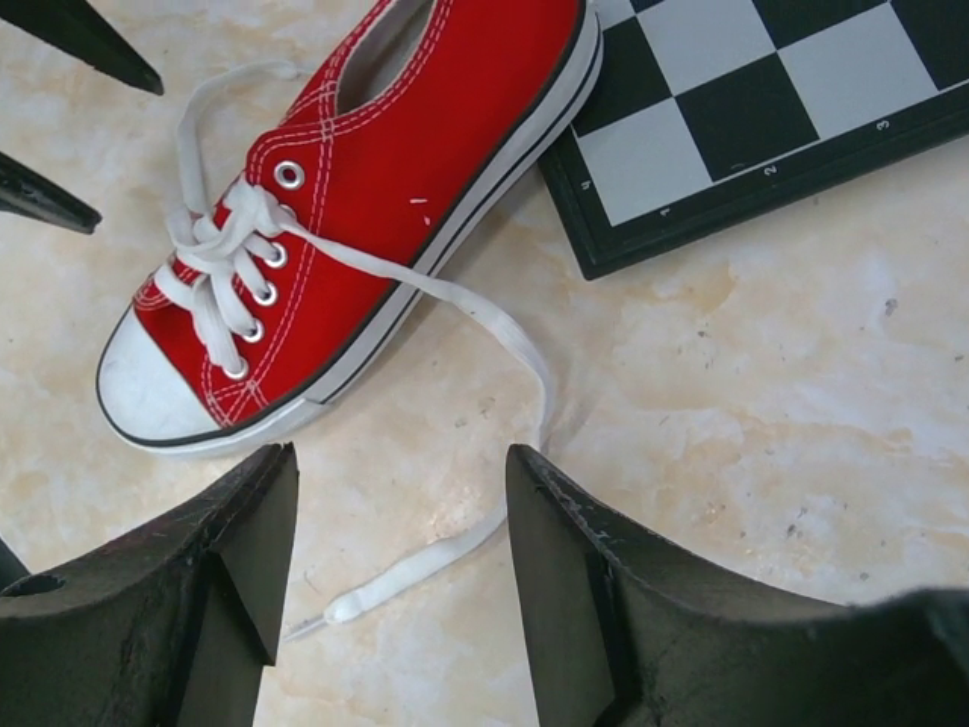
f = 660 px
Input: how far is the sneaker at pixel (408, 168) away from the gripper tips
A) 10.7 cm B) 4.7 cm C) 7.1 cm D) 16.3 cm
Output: A
